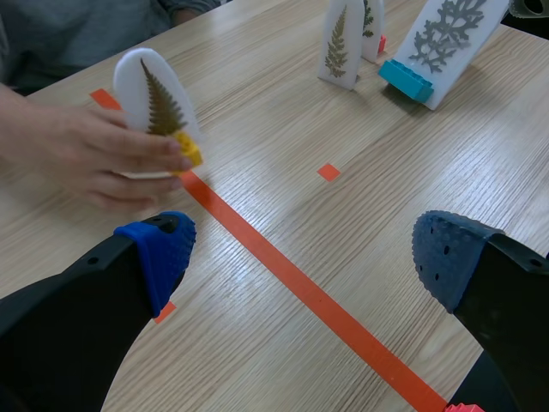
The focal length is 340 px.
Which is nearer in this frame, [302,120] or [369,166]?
[369,166]

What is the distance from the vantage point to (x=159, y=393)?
0.254 metres

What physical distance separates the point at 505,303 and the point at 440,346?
0.703 ft

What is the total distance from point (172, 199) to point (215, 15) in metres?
0.396

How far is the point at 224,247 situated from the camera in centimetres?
32.2

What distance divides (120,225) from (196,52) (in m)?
0.315

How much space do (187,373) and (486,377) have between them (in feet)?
0.750

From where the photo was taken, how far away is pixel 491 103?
425 millimetres

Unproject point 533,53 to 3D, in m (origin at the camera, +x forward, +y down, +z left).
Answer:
(0.480, -0.230, -0.369)

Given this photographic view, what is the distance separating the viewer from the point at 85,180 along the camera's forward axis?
29.5cm

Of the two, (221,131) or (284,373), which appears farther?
(221,131)

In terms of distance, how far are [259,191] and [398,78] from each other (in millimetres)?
228

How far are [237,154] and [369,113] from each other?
6.88 inches

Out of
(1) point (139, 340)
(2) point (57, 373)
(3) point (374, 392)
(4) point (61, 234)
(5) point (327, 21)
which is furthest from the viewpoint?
(5) point (327, 21)

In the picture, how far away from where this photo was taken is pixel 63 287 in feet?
0.228

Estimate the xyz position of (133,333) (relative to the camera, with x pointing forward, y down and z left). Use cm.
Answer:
(9.4, 3.4, 4.0)

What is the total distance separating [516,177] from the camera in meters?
0.357

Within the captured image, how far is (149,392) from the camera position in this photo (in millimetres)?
254

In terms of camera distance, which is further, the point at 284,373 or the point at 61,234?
the point at 61,234

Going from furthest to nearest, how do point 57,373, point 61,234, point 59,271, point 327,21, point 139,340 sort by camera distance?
point 327,21
point 61,234
point 59,271
point 139,340
point 57,373

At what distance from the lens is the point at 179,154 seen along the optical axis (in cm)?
30.9

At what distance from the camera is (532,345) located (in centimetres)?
7.6

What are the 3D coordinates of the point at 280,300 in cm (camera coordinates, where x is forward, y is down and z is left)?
(29.1, 7.5, -0.3)
